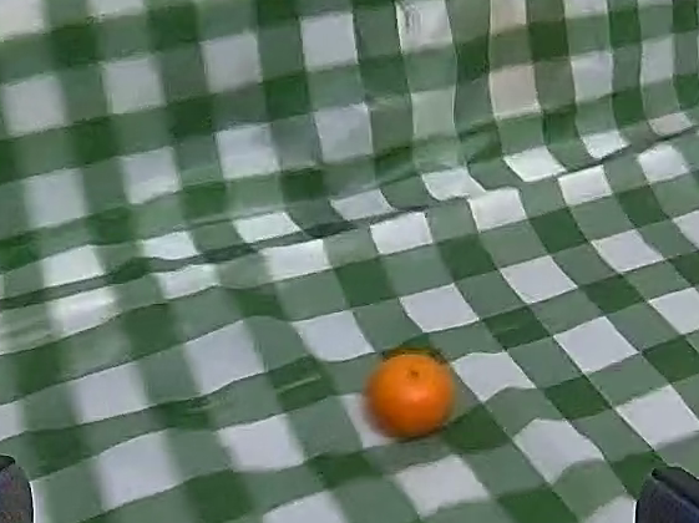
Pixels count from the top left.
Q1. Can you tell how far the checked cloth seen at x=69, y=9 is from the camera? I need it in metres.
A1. Maybe 0.499 metres.

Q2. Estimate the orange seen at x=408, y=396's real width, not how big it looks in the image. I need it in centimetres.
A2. Around 4.0 centimetres, I'd say.

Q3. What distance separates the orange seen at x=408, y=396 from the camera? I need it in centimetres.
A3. It's roughly 40.4 centimetres from the lens.

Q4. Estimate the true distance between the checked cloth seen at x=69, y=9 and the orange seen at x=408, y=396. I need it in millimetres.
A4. I'd say 286 millimetres.

